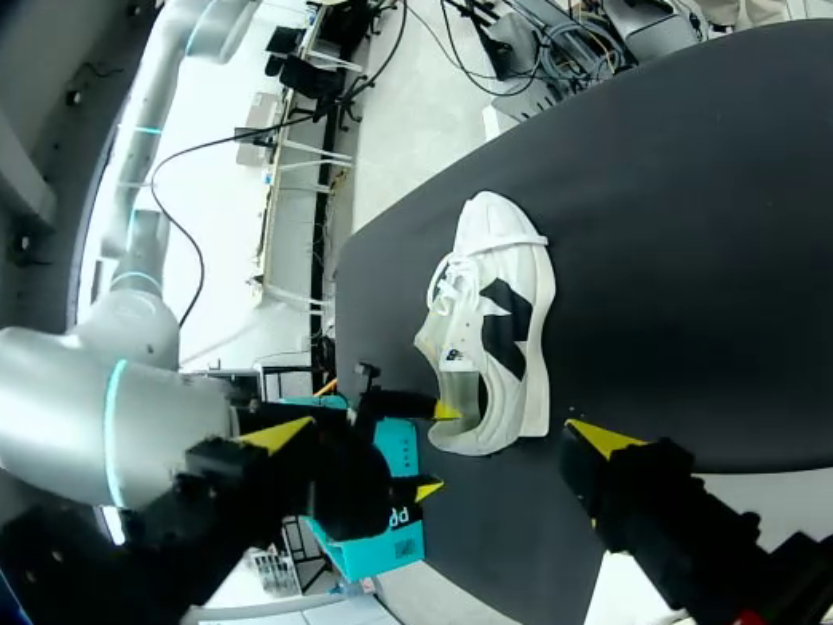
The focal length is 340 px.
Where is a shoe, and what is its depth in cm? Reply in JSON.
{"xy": [493, 284], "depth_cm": 33.1}
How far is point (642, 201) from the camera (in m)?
0.260
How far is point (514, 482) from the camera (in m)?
0.369
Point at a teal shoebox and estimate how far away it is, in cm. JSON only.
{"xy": [398, 547], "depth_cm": 48.0}
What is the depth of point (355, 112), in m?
3.084
